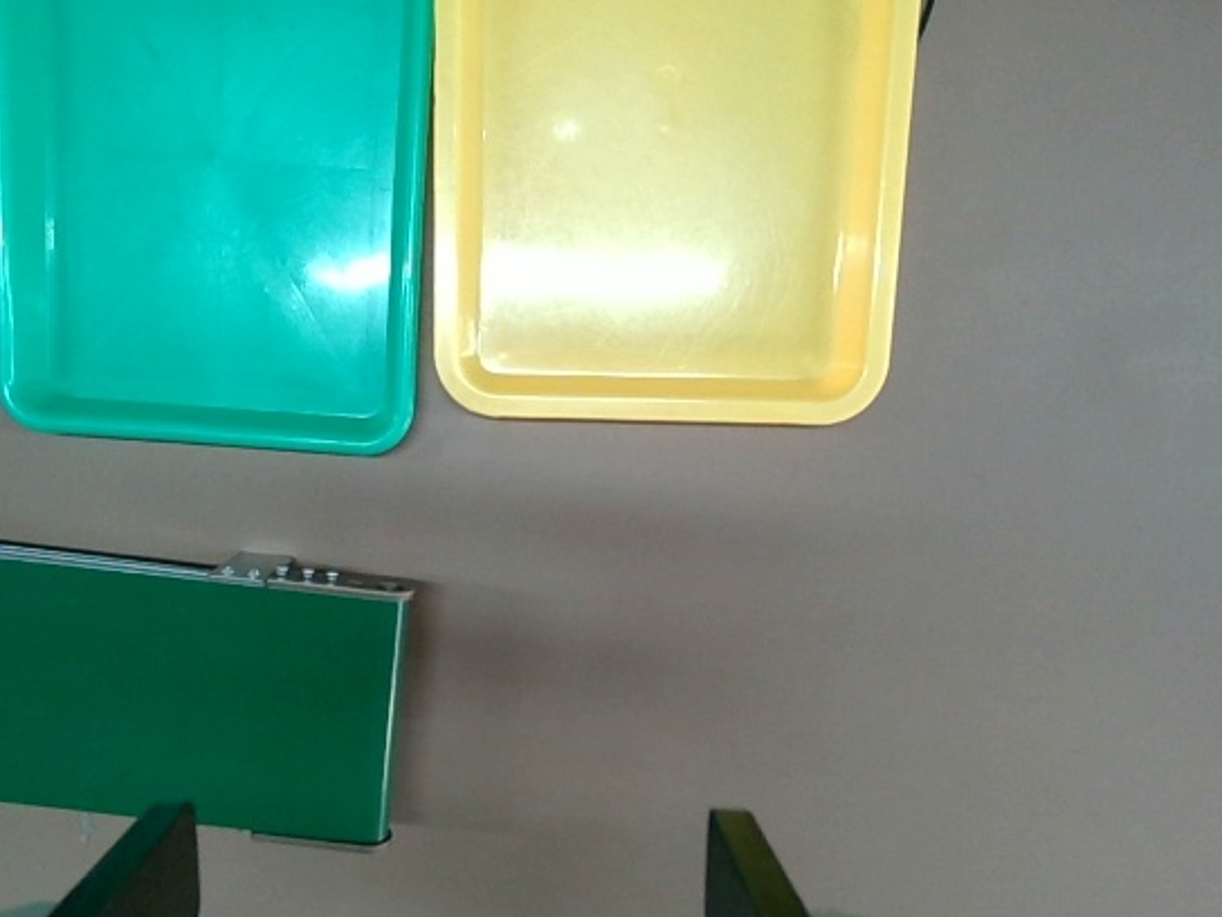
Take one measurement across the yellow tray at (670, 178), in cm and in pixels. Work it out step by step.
True size ≈ 26.4 cm
Edge pixels: (436, 197), (901, 197)
Size in pixels = 901 - 436 = 465 px
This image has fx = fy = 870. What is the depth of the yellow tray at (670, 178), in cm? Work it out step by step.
Distance from the camera = focal length · true size / size in pixels = 870 · 26.4 / 465 = 49.4 cm
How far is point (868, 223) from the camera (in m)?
0.502
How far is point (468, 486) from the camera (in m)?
0.545
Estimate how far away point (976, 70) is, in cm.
50.0
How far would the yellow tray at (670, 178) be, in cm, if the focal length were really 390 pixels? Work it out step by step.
Distance from the camera = focal length · true size / size in pixels = 390 · 26.4 / 465 = 22.1 cm
